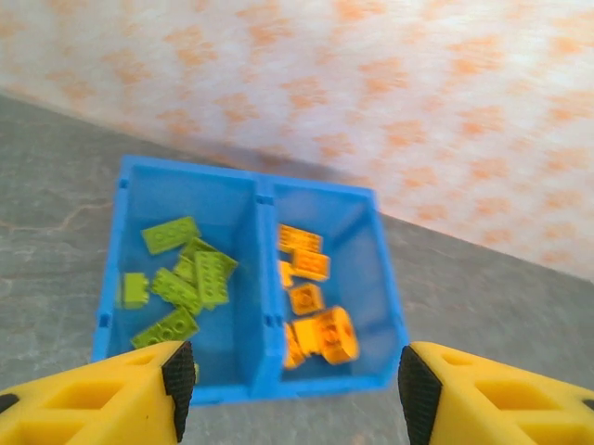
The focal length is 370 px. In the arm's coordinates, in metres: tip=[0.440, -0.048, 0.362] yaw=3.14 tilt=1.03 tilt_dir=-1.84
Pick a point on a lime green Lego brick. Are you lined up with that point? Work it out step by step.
Lime green Lego brick: at (163, 236)
Going straight down, the gripper lands at: (163, 413)
Error right in the picture ≈ -0.034 m
Error up in the picture ≈ 0.193 m
Picture right, in the arm's axes = (cos(yaw), sin(yaw)) = (cos(3.14), sin(3.14)) = (-1.000, 0.002)
Picture up, in the arm's axes = (-sin(yaw), cos(yaw)) = (-0.002, -1.000)
Move = error right × picture right + error up × picture up = -0.034 × (-1.000, 0.002) + 0.193 × (-0.002, -1.000) = (0.034, -0.193) m
Goal = tip + move = (0.440, -0.048) + (0.034, -0.193) = (0.474, -0.241) m
Length of the move = √(0.034² + (-0.193)²) = 0.196 m
Lined up (within 0.02 m)? 0.196 ≥ 0.02, so no
